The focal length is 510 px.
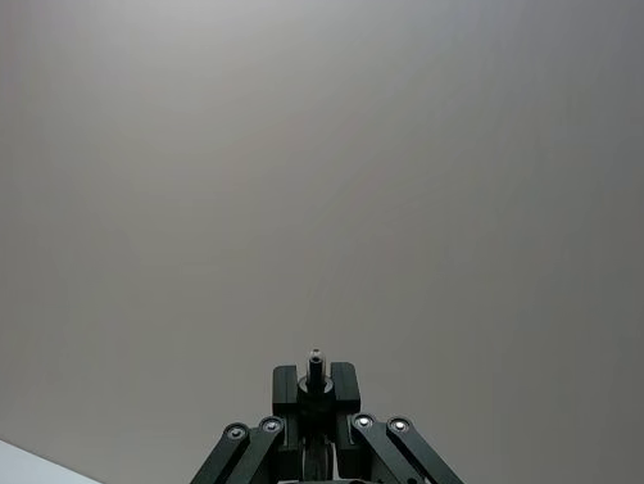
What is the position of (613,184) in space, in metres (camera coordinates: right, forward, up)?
(0.225, 0.396, 0.045)

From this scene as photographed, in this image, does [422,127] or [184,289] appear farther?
[184,289]

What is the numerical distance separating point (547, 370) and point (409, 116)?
0.817 feet

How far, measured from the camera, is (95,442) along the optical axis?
0.663 m

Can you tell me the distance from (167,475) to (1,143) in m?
0.543

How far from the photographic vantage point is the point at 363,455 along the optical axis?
13.5 cm

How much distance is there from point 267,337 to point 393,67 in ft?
0.997

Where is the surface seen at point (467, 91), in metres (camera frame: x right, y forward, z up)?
(0.128, 0.446, 0.132)

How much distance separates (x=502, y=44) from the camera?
1.414 ft

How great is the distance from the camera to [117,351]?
0.642 m

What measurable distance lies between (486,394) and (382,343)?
0.331 feet

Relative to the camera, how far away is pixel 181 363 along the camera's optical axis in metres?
0.599

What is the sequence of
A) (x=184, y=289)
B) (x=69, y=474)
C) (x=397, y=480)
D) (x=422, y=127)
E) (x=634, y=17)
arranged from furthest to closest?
(x=69, y=474)
(x=184, y=289)
(x=422, y=127)
(x=634, y=17)
(x=397, y=480)

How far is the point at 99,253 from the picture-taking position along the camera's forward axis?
652 mm

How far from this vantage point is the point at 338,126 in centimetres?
50.3

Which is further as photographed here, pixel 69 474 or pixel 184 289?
pixel 69 474

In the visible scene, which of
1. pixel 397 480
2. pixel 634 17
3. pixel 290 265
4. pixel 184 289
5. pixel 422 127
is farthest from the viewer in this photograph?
pixel 184 289

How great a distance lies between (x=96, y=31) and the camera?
64.4 centimetres

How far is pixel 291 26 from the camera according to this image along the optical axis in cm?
52.0

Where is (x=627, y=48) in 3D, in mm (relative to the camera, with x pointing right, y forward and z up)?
(233, 388, 148)

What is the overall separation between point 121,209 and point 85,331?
0.177 m

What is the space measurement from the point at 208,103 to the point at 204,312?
24.1 centimetres

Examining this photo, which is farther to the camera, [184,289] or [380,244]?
[184,289]
